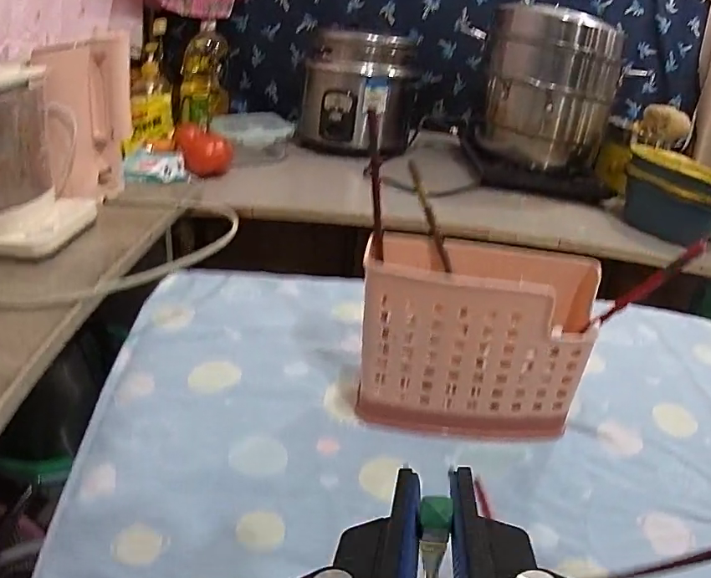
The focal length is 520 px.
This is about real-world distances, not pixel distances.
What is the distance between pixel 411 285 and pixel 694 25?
125.4 centimetres

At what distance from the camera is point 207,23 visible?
3.197 feet

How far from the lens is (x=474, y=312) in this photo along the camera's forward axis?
362mm

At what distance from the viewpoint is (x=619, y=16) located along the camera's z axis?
105.9 cm

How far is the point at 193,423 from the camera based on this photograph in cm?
41.6

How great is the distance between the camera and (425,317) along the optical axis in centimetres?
37.2

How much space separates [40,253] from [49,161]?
0.174m

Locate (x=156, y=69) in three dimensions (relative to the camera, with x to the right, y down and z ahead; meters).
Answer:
(-0.399, -0.432, 0.891)

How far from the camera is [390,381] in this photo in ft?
1.336

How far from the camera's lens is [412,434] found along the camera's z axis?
415mm

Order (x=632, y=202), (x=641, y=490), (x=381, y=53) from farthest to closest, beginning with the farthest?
1. (x=381, y=53)
2. (x=632, y=202)
3. (x=641, y=490)

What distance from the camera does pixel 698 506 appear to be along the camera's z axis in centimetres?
33.3

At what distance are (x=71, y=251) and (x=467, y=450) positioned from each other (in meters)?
0.500

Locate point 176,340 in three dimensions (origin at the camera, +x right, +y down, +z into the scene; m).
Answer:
(-0.190, 0.050, 0.519)

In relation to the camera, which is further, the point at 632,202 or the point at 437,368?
the point at 632,202

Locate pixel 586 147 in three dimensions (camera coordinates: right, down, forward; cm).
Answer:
(44.7, -29.3, 92.5)

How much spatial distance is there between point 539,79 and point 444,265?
0.629m

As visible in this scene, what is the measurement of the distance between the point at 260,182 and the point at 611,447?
0.699m

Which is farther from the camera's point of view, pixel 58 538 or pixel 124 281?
pixel 124 281

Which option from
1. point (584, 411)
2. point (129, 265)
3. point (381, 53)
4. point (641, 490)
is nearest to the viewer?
point (641, 490)

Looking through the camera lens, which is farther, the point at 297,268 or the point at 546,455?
the point at 297,268

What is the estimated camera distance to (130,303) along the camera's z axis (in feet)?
2.472

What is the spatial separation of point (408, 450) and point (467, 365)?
85mm
